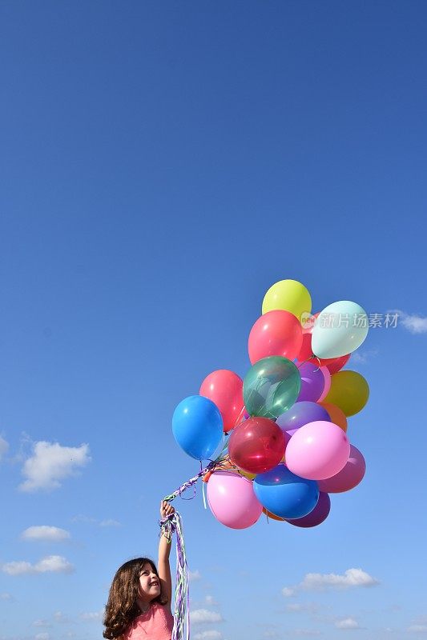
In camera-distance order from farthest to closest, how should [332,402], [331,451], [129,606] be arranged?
[332,402] > [331,451] > [129,606]

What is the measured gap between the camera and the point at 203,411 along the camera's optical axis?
15.9ft

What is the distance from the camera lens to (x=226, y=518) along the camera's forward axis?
4.73 meters

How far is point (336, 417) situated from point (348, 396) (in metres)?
0.26

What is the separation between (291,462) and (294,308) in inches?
56.9

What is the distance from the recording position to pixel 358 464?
198 inches

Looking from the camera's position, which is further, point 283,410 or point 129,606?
point 283,410

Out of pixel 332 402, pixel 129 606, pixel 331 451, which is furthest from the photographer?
pixel 332 402

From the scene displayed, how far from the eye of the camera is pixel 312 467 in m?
4.36

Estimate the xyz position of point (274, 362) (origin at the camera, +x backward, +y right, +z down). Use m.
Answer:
(-4.68, 0.46, 0.33)

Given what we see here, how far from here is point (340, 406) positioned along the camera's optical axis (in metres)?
5.44

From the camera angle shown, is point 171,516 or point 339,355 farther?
point 339,355

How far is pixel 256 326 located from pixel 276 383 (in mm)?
667

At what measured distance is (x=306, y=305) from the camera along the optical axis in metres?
5.41

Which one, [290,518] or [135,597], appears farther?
[290,518]

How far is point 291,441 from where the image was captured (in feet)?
14.9

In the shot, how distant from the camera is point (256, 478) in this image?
15.4 feet

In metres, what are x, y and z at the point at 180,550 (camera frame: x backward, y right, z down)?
(-4.25, -0.23, 1.60)

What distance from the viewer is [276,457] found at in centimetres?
450

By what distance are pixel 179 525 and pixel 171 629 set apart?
65 centimetres

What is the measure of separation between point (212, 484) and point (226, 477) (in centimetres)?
12

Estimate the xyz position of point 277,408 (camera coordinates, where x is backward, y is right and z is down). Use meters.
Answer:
(-4.73, 0.49, 0.68)

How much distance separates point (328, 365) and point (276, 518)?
4.48 ft
